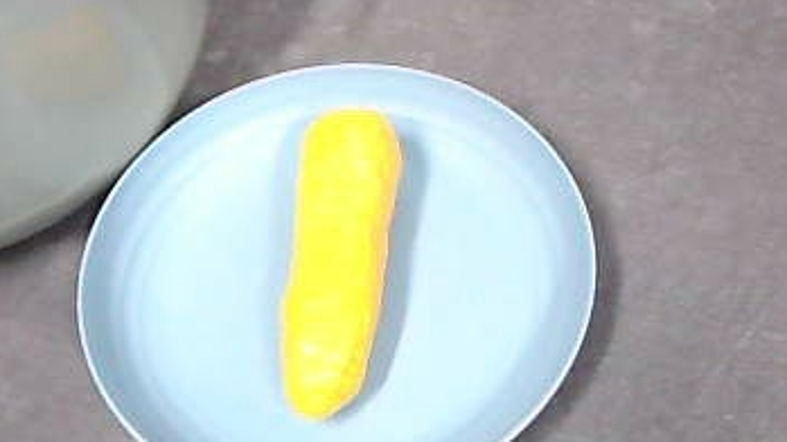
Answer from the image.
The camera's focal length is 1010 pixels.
how far the steamer at (77, 52) from the plate at (190, 301)
A: 20 centimeters
B: 11 centimeters
B
What width must the gripper clear to close on the corn at (343, 260)?
4 centimeters
Please tell me the depth of the corn at (343, 260) as seen from the camera.
A: 74 centimeters
B: 286 centimeters
C: 38 centimeters
D: 145 centimeters
C
